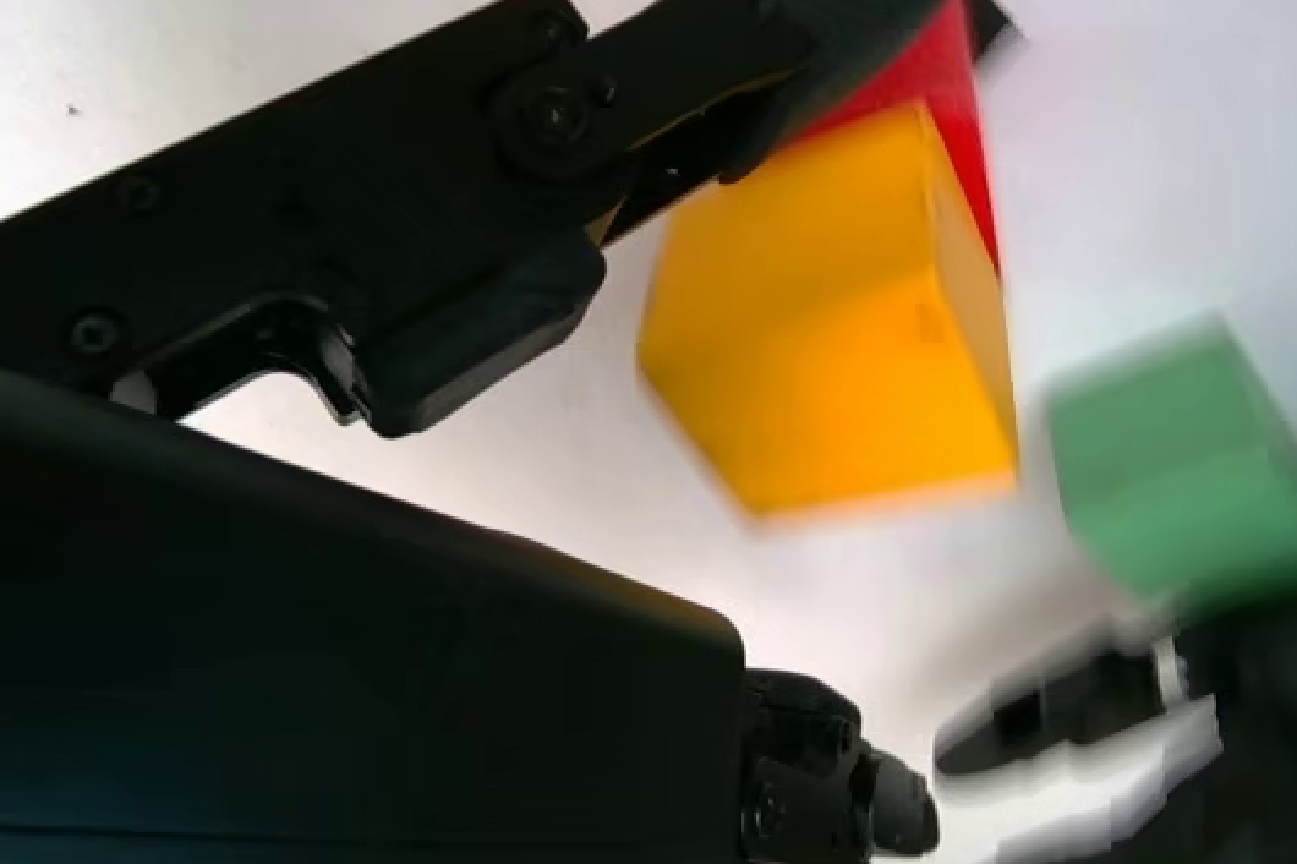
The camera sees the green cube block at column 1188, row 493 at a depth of 9 inches.
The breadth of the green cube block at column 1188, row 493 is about 2 inches.
